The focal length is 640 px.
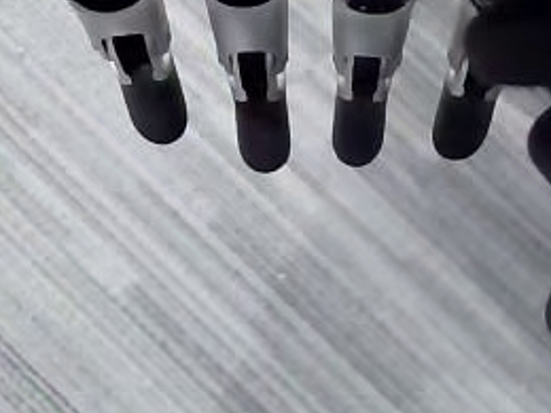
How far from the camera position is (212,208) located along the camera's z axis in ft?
2.213

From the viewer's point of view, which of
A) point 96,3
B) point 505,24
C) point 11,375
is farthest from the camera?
point 11,375

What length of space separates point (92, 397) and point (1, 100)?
0.307m

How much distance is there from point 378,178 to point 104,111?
292mm

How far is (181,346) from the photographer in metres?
0.617

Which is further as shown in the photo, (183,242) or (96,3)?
(183,242)

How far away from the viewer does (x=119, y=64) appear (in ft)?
0.508

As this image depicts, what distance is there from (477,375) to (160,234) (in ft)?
1.161

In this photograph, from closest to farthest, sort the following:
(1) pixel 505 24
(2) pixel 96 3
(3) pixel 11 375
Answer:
1. (1) pixel 505 24
2. (2) pixel 96 3
3. (3) pixel 11 375

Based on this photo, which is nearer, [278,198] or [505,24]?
[505,24]

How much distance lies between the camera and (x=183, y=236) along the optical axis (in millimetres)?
659

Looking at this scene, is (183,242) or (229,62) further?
(183,242)

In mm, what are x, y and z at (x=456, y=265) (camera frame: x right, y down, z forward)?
(198, 66, 682)

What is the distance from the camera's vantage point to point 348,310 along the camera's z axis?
0.649 metres

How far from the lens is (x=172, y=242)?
656mm

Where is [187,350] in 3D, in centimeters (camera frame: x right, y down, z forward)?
(-8.1, 13.6, 61.6)

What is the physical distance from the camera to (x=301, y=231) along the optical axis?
67.6 centimetres

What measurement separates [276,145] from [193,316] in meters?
0.459

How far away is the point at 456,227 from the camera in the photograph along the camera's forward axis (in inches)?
27.56

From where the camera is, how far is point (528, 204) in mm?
723

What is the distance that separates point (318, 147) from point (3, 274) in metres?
0.329

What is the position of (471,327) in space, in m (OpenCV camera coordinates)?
(0.208, 0.130, 0.656)

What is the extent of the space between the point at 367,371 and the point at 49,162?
0.372 m
